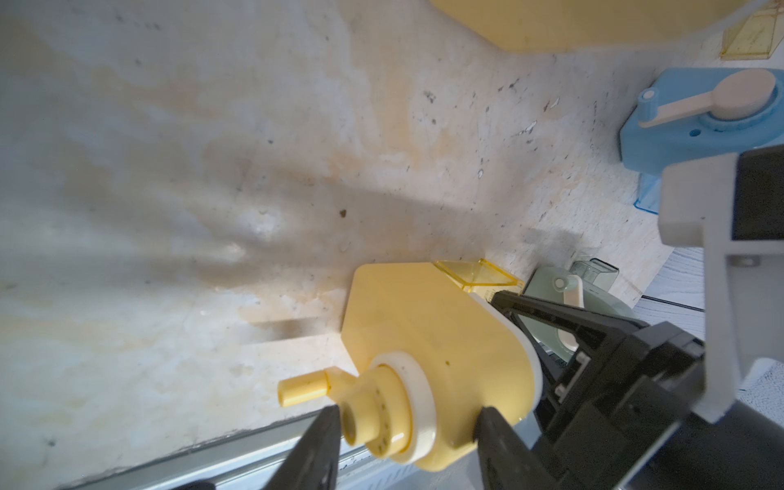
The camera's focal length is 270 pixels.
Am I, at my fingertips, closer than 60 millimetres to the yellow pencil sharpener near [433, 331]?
yes
